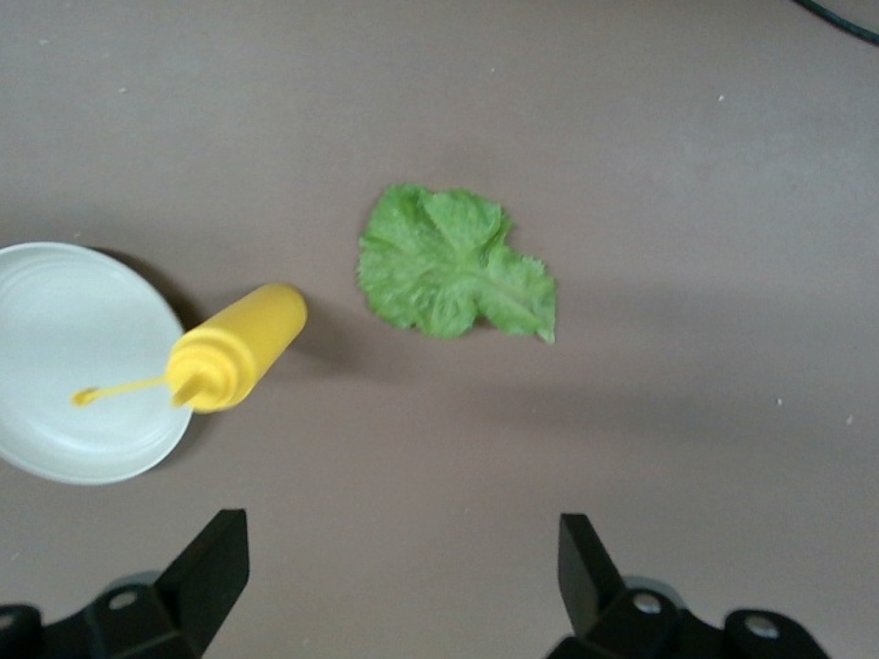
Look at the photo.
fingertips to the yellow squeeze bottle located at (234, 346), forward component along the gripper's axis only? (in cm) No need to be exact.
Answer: 13 cm
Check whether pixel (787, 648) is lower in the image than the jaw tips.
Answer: Yes
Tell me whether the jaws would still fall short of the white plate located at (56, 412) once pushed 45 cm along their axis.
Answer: No
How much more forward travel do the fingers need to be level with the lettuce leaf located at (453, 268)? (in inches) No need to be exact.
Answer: 10 in
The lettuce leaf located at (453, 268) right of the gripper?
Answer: Yes
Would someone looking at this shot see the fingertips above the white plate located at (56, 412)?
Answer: No
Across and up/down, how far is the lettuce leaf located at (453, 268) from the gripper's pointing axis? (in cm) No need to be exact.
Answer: Right: 2 cm / up: 8 cm
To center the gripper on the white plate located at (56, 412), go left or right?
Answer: Left
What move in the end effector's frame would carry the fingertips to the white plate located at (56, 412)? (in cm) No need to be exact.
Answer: Left: 31 cm / down: 4 cm / forward: 28 cm
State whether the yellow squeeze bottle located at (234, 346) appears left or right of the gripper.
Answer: Left
